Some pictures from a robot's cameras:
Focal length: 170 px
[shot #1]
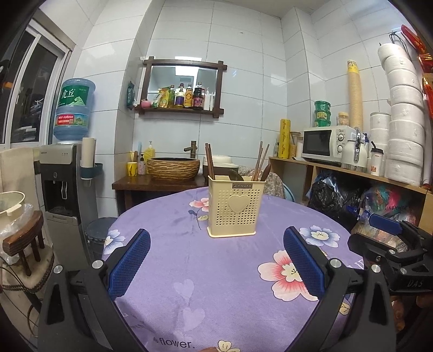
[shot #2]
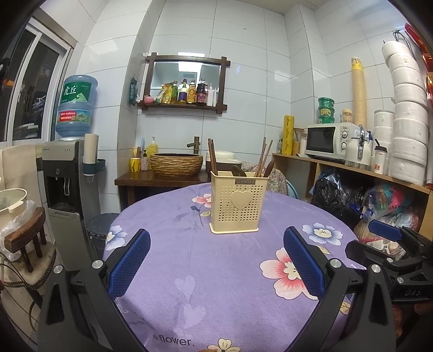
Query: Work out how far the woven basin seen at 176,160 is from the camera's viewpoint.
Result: Roughly 99.8 centimetres
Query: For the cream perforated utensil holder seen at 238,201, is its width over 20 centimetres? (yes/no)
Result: No
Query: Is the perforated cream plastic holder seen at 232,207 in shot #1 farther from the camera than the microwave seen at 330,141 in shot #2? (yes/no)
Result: No
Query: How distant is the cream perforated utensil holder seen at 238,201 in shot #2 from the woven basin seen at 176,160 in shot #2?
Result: Roughly 68.6 centimetres
